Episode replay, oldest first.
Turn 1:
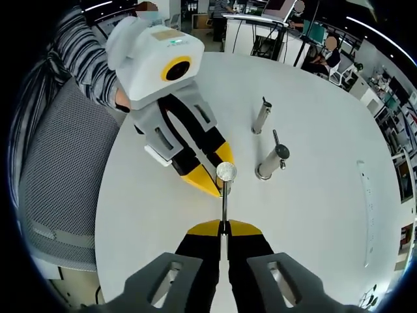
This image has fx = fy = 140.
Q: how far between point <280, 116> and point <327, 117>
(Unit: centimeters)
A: 18.0
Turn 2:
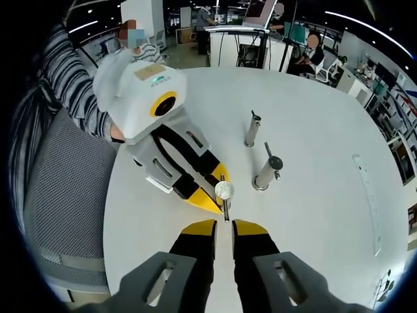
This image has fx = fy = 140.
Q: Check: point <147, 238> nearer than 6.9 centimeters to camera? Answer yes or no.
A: no
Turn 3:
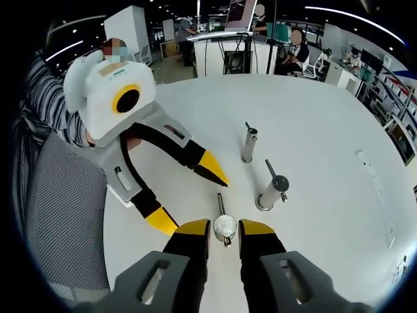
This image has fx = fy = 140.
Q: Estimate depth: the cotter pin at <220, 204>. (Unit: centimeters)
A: 17.4
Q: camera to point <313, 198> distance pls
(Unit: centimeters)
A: 17.2
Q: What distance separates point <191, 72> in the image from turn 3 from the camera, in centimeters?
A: 242.4
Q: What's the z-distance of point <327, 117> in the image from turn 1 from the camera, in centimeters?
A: 27.8
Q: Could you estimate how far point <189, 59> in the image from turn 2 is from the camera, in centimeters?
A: 244.8
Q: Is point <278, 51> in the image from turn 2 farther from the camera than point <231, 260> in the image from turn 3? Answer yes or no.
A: yes
